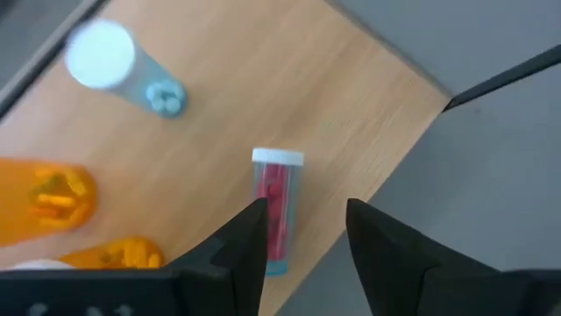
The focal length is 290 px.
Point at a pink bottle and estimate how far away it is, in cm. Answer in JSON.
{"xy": [276, 207], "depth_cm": 14.2}
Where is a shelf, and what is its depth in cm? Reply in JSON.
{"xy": [351, 89], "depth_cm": 16.4}
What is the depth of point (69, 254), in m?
0.154
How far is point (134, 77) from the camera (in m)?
0.111
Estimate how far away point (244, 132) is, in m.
0.164
